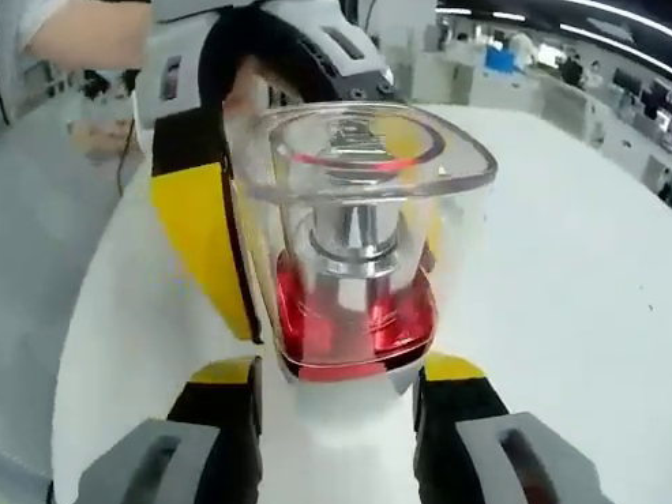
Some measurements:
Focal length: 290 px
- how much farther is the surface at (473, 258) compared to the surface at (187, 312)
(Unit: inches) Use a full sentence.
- The depth of the surface at (473, 258) exceeds that of the surface at (187, 312) by 1.9 in.
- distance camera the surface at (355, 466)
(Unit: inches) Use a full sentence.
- The surface at (355, 466) lies at roughly 5.2 in from the camera.
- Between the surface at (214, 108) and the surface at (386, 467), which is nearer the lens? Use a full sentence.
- Comparing the surface at (386, 467) and the surface at (214, 108), the smaller distance from the camera belongs to the surface at (214, 108).
